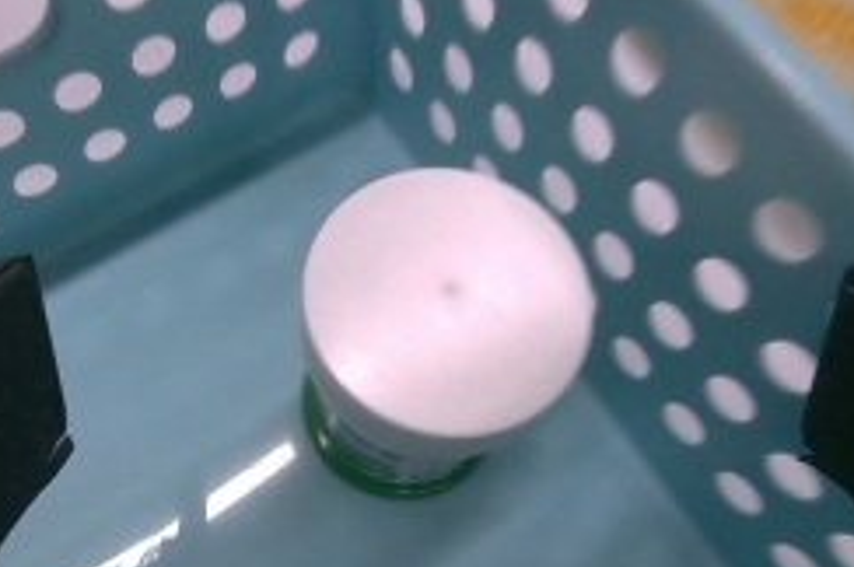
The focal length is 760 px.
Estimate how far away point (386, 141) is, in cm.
17.2
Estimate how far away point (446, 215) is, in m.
0.11
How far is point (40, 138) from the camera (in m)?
0.14
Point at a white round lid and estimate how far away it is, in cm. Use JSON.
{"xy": [449, 302], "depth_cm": 10.2}
